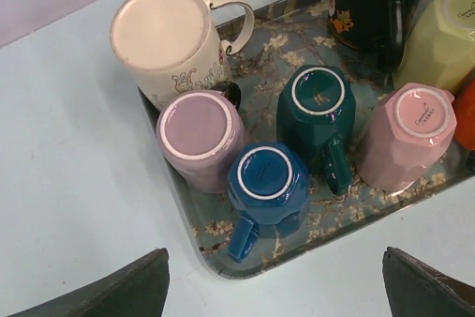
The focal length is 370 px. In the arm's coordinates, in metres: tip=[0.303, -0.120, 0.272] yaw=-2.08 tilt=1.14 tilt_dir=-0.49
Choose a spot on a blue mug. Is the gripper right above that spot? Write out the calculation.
Blue mug: at (269, 191)
Going straight down, the gripper lands at: (292, 290)
Gap right in the image ≈ -0.015 m
Gap up in the image ≈ 0.075 m
Image right, in the arm's axes = (cos(yaw), sin(yaw)) = (cos(-2.08), sin(-2.08)) = (-0.487, -0.873)
Image up, in the arm's axes = (-sin(yaw), cos(yaw)) = (0.873, -0.487)
Move = gap right * image right + gap up * image up = -0.015 * (-0.487, -0.873) + 0.075 * (0.873, -0.487) = (0.073, -0.023) m
Target = tip + move = (0.303, -0.120) + (0.073, -0.023) = (0.376, -0.143) m
Length of the move = sqrt(0.073^2 + (-0.023)^2) = 0.077 m
Lined up (within 0.02 m)? 0.077 >= 0.02, so no
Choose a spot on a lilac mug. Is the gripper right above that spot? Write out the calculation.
Lilac mug: at (202, 135)
Going straight down, the gripper lands at: (292, 290)
Gap right in the image ≈ -0.081 m
Gap up in the image ≈ 0.141 m
Image right, in the arm's axes = (cos(yaw), sin(yaw)) = (cos(-2.08), sin(-2.08)) = (-0.487, -0.873)
Image up, in the arm's axes = (-sin(yaw), cos(yaw)) = (0.873, -0.487)
Move = gap right * image right + gap up * image up = -0.081 * (-0.487, -0.873) + 0.141 * (0.873, -0.487) = (0.163, 0.002) m
Target = tip + move = (0.303, -0.120) + (0.163, 0.002) = (0.466, -0.118) m
Length of the move = sqrt(0.163^2 + 0.002^2) = 0.163 m
Lined up (within 0.02 m)? 0.163 >= 0.02, so no
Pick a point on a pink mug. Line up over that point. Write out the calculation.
Pink mug: at (410, 129)
Going straight down, the gripper lands at: (292, 290)
Gap right in the image ≈ 0.107 m
Gap up in the image ≈ 0.128 m
Image right, in the arm's axes = (cos(yaw), sin(yaw)) = (cos(-2.08), sin(-2.08)) = (-0.487, -0.873)
Image up, in the arm's axes = (-sin(yaw), cos(yaw)) = (0.873, -0.487)
Move = gap right * image right + gap up * image up = 0.107 * (-0.487, -0.873) + 0.128 * (0.873, -0.487) = (0.060, -0.156) m
Target = tip + move = (0.303, -0.120) + (0.060, -0.156) = (0.363, -0.276) m
Length of the move = sqrt(0.060^2 + (-0.156)^2) = 0.167 m
Lined up before moving (within 0.02 m)? 0.167 >= 0.02, so no
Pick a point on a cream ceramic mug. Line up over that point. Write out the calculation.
Cream ceramic mug: at (165, 38)
Going straight down, the gripper lands at: (292, 290)
Gap right in the image ≈ -0.114 m
Gap up in the image ≈ 0.231 m
Image right, in the arm's axes = (cos(yaw), sin(yaw)) = (cos(-2.08), sin(-2.08)) = (-0.487, -0.873)
Image up, in the arm's axes = (-sin(yaw), cos(yaw)) = (0.873, -0.487)
Move = gap right * image right + gap up * image up = -0.114 * (-0.487, -0.873) + 0.231 * (0.873, -0.487) = (0.257, -0.013) m
Target = tip + move = (0.303, -0.120) + (0.257, -0.013) = (0.560, -0.133) m
Length of the move = sqrt(0.257^2 + (-0.013)^2) = 0.257 m
Lined up before moving (within 0.02 m)? 0.257 >= 0.02, so no
